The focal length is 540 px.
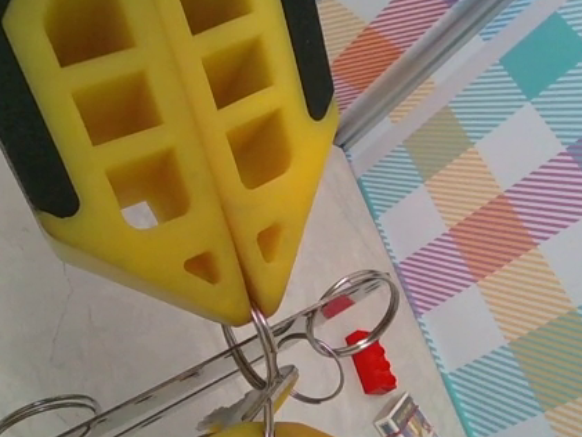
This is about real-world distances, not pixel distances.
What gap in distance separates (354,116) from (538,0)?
0.992 ft

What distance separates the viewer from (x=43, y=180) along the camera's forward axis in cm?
7.2

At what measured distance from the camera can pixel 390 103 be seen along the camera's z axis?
35.14 inches

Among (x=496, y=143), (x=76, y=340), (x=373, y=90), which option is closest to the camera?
(x=76, y=340)

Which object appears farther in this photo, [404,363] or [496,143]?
[496,143]

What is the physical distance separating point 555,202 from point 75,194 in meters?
0.694

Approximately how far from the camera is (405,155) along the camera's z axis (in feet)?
2.801

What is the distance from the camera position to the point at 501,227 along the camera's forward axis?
28.10 inches

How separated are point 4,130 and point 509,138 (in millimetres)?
752

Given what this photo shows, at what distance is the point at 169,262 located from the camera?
0.082 meters

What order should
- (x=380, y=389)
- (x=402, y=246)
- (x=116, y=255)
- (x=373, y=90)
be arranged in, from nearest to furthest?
1. (x=116, y=255)
2. (x=380, y=389)
3. (x=402, y=246)
4. (x=373, y=90)

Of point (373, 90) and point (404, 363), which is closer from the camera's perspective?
point (404, 363)

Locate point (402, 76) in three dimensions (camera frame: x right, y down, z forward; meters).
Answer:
(0.173, -0.220, 0.871)

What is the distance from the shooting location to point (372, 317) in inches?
25.23

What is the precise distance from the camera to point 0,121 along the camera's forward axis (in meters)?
0.070

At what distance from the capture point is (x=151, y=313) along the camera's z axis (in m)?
0.415

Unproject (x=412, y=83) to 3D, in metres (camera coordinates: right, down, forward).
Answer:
(0.189, -0.209, 0.871)

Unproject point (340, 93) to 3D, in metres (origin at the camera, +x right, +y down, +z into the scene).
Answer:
(0.078, -0.199, 0.887)

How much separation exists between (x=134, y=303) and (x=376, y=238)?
1.447ft

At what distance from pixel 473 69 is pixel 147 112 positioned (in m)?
0.807

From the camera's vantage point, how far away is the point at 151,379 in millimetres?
378

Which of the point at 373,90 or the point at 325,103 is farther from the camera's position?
the point at 373,90

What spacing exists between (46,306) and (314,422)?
0.807 feet
